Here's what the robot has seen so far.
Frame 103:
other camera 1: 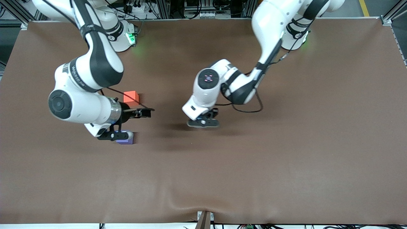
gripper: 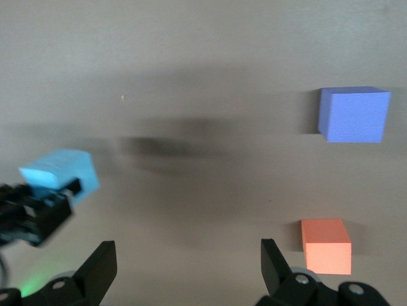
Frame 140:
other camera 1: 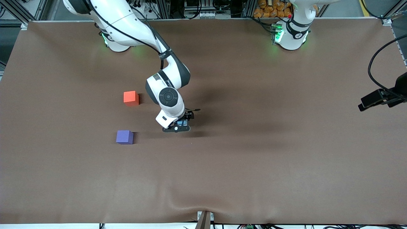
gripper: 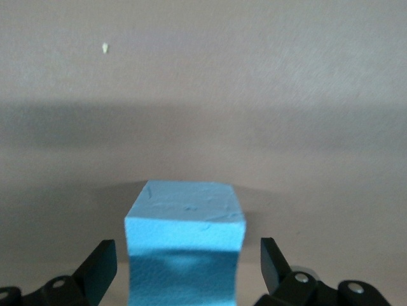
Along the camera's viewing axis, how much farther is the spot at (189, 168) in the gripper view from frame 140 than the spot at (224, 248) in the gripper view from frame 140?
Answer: approx. 4.8cm
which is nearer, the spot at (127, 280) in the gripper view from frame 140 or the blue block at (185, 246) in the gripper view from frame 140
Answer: the blue block at (185, 246) in the gripper view from frame 140
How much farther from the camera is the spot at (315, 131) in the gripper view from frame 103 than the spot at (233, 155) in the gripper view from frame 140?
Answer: 18.8cm
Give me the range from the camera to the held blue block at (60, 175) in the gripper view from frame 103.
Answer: approx. 31.8cm
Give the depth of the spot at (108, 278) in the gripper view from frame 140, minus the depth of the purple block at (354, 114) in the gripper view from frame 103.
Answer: -15.4cm
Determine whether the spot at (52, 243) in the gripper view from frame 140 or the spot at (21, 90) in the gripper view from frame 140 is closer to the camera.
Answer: the spot at (21, 90) in the gripper view from frame 140
